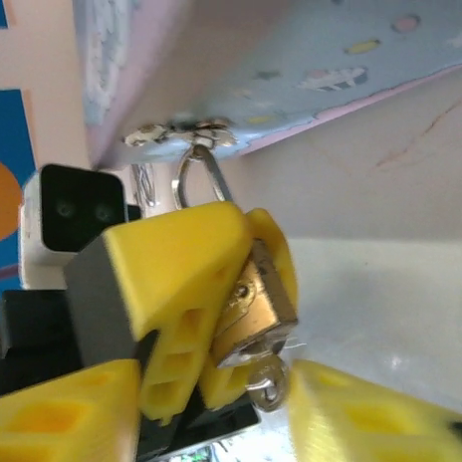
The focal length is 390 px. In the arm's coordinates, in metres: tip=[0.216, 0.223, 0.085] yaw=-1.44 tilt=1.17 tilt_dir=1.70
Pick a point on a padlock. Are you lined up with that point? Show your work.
Padlock: pixel (257, 305)
Going straight down, the gripper lands at: (438, 306)
Error right in the picture ≈ -0.005 m
Error up in the picture ≈ 0.015 m
Picture right, in the arm's axes = (cos(yaw), sin(yaw)) = (cos(-1.44), sin(-1.44)) = (0.130, -0.991)
Picture up, in the arm's axes = (-sin(yaw), cos(yaw)) = (0.991, 0.130)
Move = error right · picture right + error up · picture up = -0.005 · (0.130, -0.991) + 0.015 · (0.991, 0.130) = (0.014, 0.007) m
New position = tip + move = (0.216, 0.223) + (0.014, 0.007) = (0.230, 0.230) m
Distance to move = √(0.014² + 0.007²) = 0.016 m
Lined up (within 0.02 m)? 0.016 < 0.02, so yes
